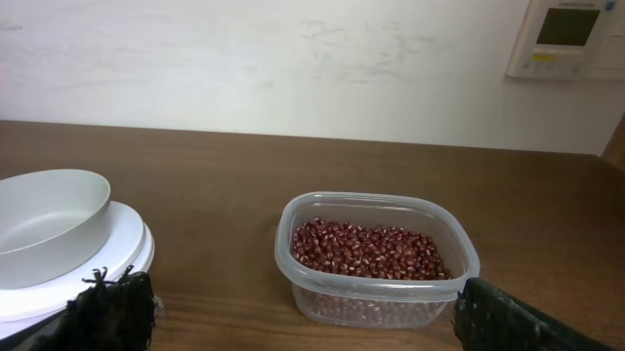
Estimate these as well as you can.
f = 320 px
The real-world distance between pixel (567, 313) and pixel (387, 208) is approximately 19.2 cm.
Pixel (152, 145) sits 56.2 cm from the camera.
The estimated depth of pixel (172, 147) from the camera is 55.8 cm.
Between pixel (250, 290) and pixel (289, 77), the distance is 39.0 cm.
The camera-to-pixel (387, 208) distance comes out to 31.6 cm.
